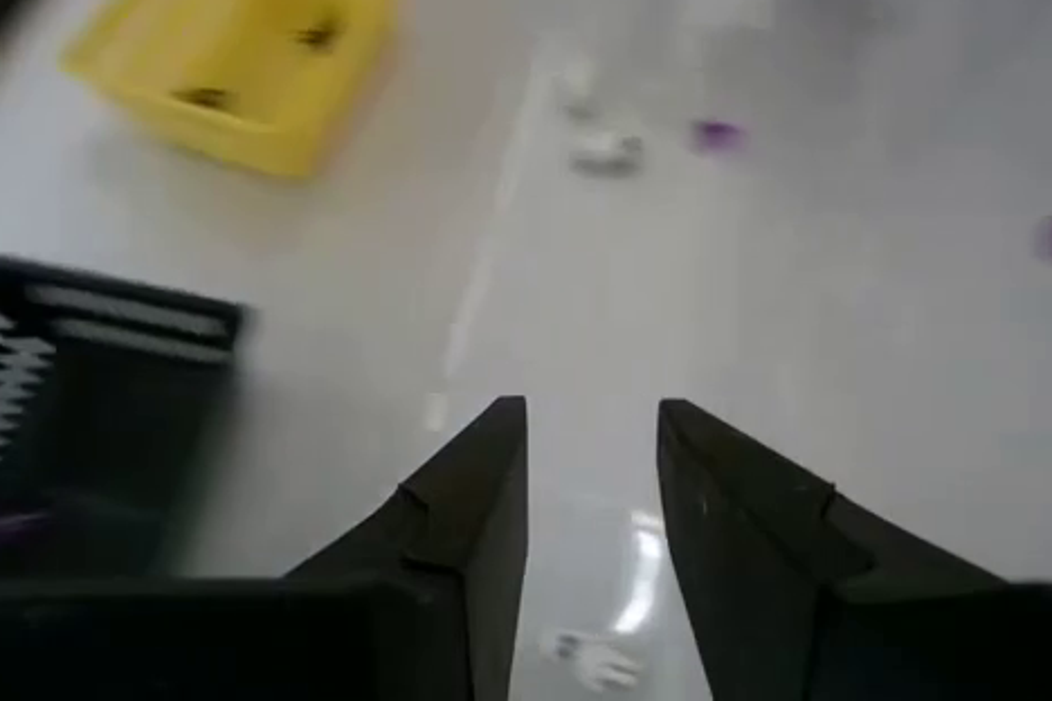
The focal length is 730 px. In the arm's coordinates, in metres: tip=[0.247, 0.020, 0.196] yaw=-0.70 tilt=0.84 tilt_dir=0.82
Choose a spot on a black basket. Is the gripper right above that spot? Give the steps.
Black basket: at (32, 454)
Where the gripper would land: (530, 591)
Offset right in the picture ≈ -0.204 m
Offset up in the picture ≈ 0.049 m
Picture right, in the arm's axes = (cos(yaw), sin(yaw)) = (cos(-0.70), sin(-0.70)) = (0.765, -0.644)
Picture up, in the arm's axes = (-sin(yaw), cos(yaw)) = (0.644, 0.765)
Move = offset right × picture right + offset up × picture up = -0.204 × (0.765, -0.644) + 0.049 × (0.644, 0.765) = (-0.125, 0.169) m
New position = tip + move = (0.247, 0.020) + (-0.125, 0.169) = (0.122, 0.189) m
Distance to move = √((-0.125)² + 0.169²) = 0.210 m
Lined up (within 0.02 m)? 0.210 ≥ 0.02, so no
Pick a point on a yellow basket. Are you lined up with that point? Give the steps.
Yellow basket: at (232, 41)
Where the gripper would land: (530, 591)
Offset right in the picture ≈ -0.163 m
Offset up in the picture ≈ 0.277 m
Picture right, in the arm's axes = (cos(yaw), sin(yaw)) = (cos(-0.70), sin(-0.70)) = (0.765, -0.644)
Picture up, in the arm's axes = (-sin(yaw), cos(yaw)) = (0.644, 0.765)
Move = offset right × picture right + offset up × picture up = -0.163 × (0.765, -0.644) + 0.277 × (0.644, 0.765) = (0.054, 0.317) m
New position = tip + move = (0.247, 0.020) + (0.054, 0.317) = (0.301, 0.337) m
Distance to move = √(0.054² + 0.317²) = 0.322 m
Lined up (within 0.02 m)? 0.322 ≥ 0.02, so no
